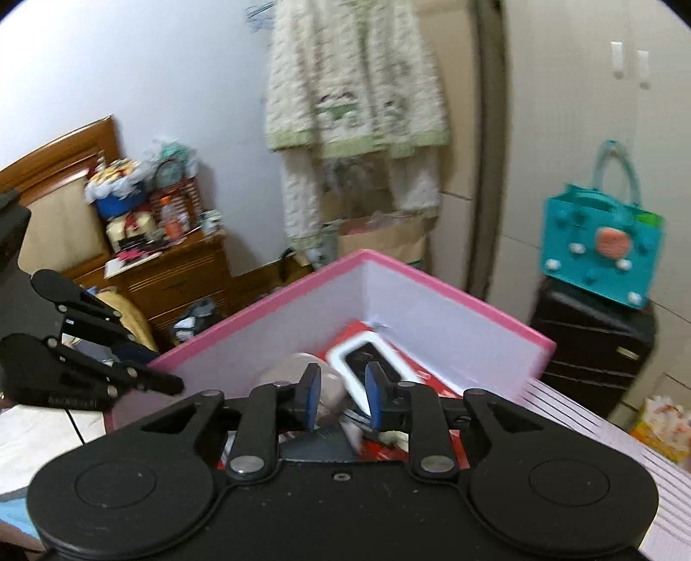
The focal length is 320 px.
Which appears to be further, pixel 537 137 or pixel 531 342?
pixel 537 137

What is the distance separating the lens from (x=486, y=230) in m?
1.04

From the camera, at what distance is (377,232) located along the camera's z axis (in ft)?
3.58

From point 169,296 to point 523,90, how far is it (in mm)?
1348

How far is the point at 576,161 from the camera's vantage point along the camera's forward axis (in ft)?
2.02

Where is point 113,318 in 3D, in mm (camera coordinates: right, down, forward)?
(-184, 15, 214)

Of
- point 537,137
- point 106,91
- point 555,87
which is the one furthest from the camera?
point 106,91

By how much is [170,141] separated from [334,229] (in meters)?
0.80

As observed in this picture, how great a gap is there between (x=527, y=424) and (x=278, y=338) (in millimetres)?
258

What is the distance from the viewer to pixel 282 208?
1584 mm

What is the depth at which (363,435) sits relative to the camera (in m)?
0.26

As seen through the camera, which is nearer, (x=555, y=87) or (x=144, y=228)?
(x=555, y=87)

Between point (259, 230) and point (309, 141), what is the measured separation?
0.84 m

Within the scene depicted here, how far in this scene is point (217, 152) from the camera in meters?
1.26

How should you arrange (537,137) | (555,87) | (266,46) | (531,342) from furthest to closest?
1. (266,46)
2. (537,137)
3. (555,87)
4. (531,342)

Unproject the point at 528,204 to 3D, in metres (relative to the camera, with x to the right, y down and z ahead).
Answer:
(0.549, -0.277, 0.796)

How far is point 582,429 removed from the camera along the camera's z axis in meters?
0.25

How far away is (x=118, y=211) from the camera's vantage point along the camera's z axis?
3.188ft

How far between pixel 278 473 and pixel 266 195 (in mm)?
1585

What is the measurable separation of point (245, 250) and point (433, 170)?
996 mm

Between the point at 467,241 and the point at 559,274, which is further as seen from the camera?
the point at 467,241

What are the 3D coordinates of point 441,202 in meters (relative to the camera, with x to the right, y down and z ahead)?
(0.397, -0.379, 1.182)

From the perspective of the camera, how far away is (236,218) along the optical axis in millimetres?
1475
